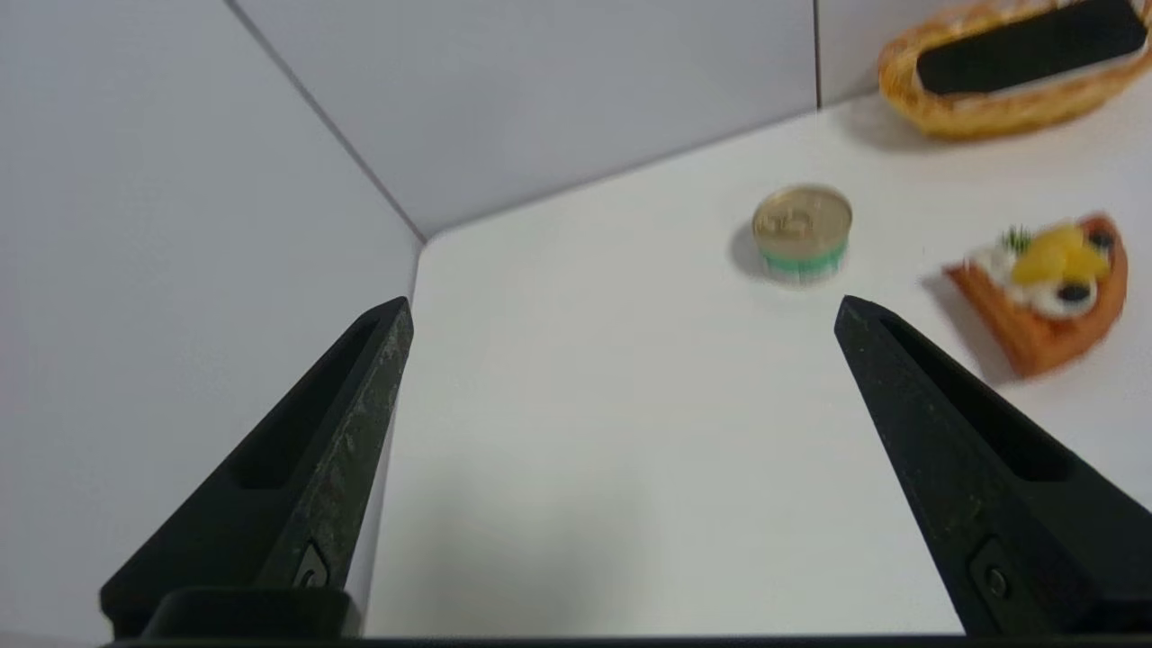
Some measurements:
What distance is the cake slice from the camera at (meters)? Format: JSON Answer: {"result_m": 0.308}
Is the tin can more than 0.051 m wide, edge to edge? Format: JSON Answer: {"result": true}
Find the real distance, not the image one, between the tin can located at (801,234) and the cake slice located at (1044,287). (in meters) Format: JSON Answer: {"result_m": 0.139}
